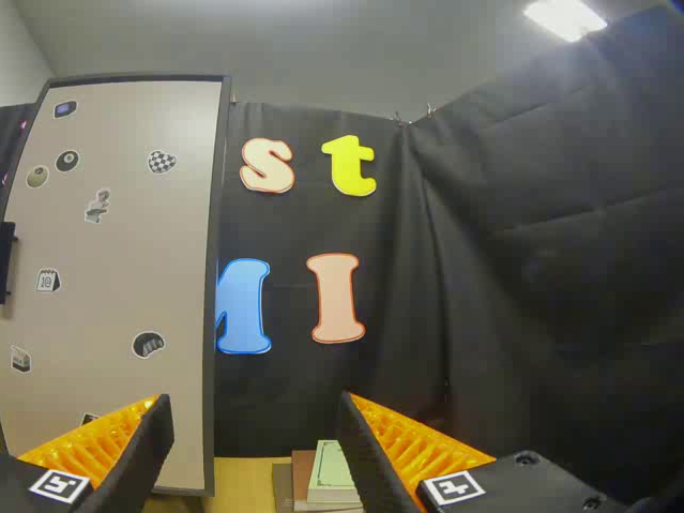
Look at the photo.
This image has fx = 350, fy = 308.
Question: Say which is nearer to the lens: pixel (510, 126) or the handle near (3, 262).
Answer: The handle near (3, 262).

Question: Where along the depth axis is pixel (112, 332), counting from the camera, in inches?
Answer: 14.9 inches.

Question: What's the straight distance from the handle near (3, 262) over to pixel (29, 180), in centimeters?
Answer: 17.0 centimeters.

